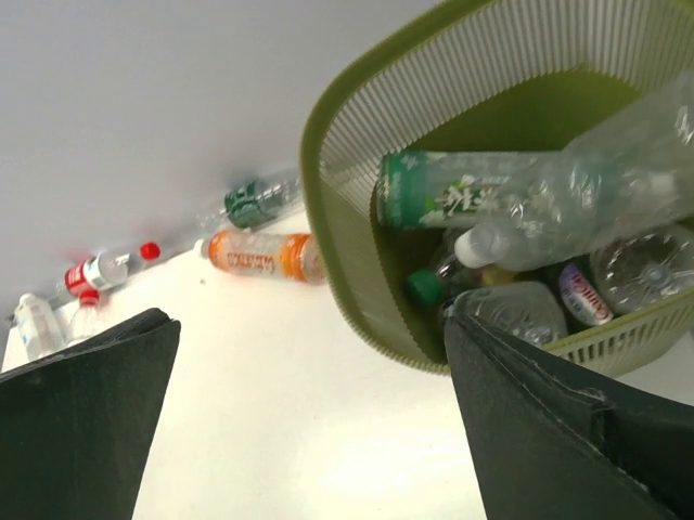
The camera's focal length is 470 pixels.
Which has the larger depth value, point 622,170 or point 323,73? point 323,73
Is the camera more than 140mm away from point 51,429? no
If you measured from the camera, would point 42,154 or point 358,197 be closer? point 358,197
